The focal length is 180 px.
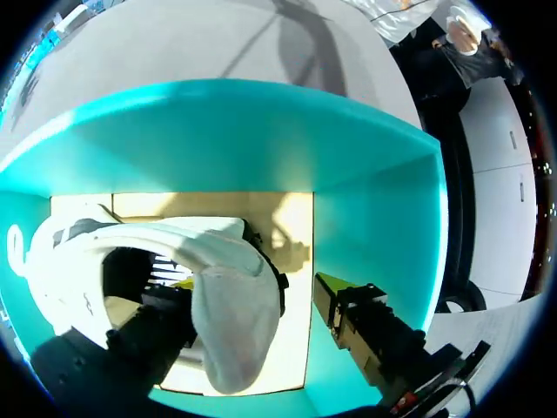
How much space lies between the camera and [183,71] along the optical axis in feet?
0.526

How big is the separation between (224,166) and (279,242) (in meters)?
0.107

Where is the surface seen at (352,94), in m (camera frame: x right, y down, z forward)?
(0.117, -0.166, 0.213)

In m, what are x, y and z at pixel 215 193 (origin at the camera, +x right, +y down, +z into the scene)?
(-0.053, -0.014, 0.163)

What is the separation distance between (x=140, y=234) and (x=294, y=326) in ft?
0.594

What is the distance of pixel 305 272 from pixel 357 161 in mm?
134

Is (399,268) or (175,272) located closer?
(399,268)

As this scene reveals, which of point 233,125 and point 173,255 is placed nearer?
point 233,125

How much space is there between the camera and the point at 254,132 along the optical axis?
0.053 meters

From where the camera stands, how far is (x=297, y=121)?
0.152 ft

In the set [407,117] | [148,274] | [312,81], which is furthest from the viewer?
[407,117]

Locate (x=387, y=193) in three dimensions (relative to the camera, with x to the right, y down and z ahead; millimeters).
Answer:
(63, -8, 87)

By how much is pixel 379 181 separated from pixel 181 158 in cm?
10.3

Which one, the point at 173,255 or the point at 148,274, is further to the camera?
the point at 148,274

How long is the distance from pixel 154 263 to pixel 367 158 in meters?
0.146

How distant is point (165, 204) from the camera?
0.152 metres

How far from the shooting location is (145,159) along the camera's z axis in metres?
0.065

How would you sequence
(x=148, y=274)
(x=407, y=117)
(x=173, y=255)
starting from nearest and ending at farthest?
1. (x=173, y=255)
2. (x=148, y=274)
3. (x=407, y=117)

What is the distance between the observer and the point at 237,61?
17.6cm

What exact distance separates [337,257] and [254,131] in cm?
12.0

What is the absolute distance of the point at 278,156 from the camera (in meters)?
0.074

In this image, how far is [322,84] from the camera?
7.91 inches

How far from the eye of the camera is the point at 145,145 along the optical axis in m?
0.052
